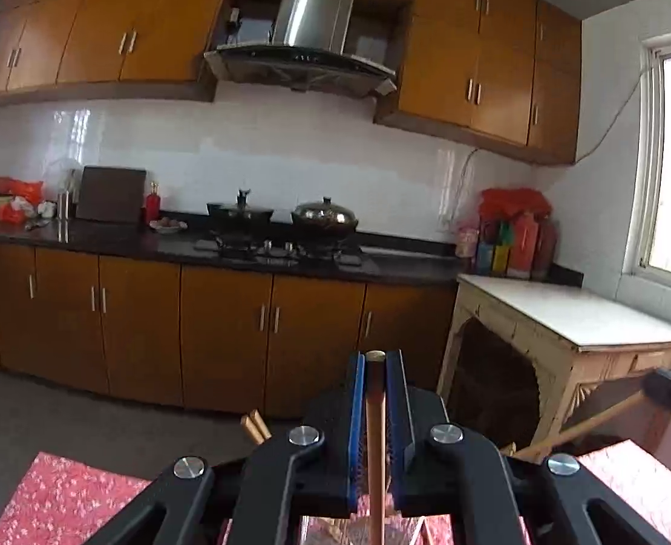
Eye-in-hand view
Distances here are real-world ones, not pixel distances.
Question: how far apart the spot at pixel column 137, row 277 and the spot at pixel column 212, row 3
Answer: 4.1 ft.

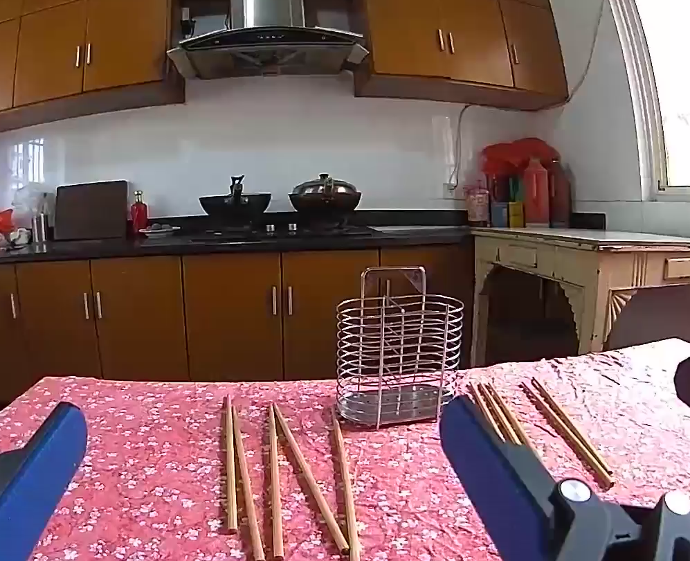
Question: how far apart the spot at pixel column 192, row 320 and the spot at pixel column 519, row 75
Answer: 6.3 ft.

